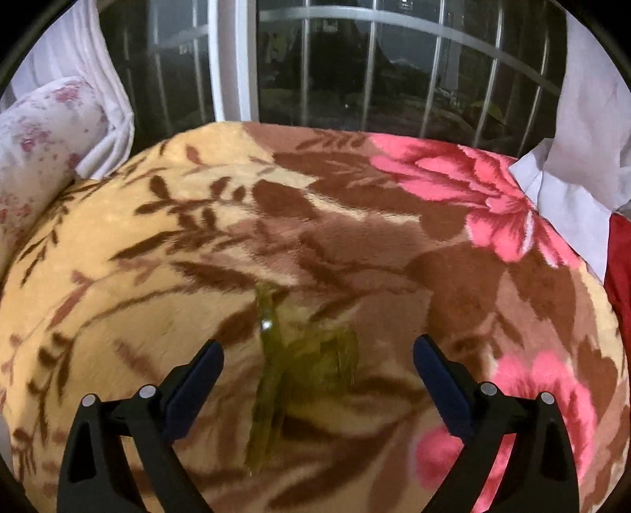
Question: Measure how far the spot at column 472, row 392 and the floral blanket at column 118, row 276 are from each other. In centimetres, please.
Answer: Approximately 23.7 cm.

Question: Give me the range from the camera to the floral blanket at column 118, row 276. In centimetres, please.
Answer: Approximately 15.0 cm.

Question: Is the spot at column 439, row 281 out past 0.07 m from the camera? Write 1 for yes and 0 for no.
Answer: 1

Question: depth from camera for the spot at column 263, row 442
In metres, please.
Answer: Approximately 0.093 m.

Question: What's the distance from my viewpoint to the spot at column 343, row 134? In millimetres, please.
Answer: Approximately 279 mm.

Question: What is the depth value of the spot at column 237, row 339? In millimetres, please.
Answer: Approximately 130 mm.

